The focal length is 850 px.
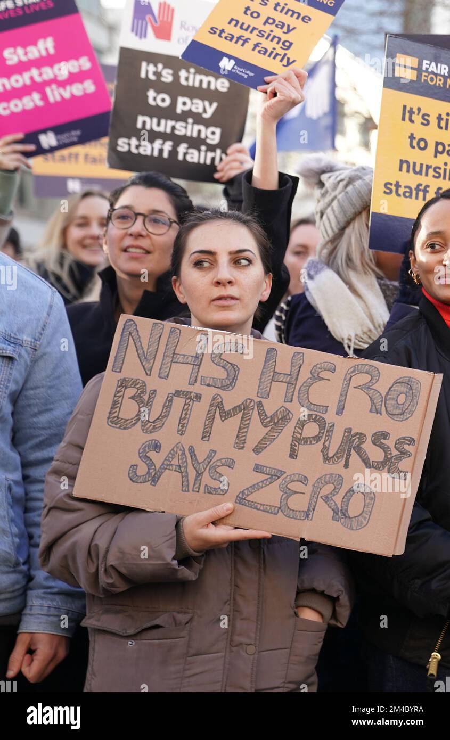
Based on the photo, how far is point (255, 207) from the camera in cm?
292

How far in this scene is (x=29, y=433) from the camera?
99.7 inches

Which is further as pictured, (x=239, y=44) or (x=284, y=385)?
(x=239, y=44)

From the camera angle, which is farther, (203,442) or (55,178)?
(55,178)

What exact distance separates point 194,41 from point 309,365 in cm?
151

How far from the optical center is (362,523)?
6.94 feet

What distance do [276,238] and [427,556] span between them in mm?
1242

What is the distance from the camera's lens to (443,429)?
2281 mm

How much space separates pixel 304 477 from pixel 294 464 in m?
0.04

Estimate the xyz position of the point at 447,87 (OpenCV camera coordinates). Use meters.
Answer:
(0.79, -1.01, 3.02)

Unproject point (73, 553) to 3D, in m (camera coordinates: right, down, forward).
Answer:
(-0.39, 0.47, 2.16)

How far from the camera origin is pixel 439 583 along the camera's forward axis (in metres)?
2.19

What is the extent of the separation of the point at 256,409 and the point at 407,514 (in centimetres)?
46

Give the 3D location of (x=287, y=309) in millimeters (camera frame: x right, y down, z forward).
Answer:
(258, -251, 3475)

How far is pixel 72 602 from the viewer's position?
2.51 meters

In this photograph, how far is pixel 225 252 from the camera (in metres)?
2.49

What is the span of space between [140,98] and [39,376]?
1808 mm

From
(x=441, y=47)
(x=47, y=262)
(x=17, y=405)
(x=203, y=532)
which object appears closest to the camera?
(x=203, y=532)

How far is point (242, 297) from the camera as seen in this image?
242 centimetres

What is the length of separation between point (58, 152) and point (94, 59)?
2053mm

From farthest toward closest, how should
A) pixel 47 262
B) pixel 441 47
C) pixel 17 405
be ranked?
pixel 47 262 → pixel 441 47 → pixel 17 405

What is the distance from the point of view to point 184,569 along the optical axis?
209 cm

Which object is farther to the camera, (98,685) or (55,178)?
(55,178)
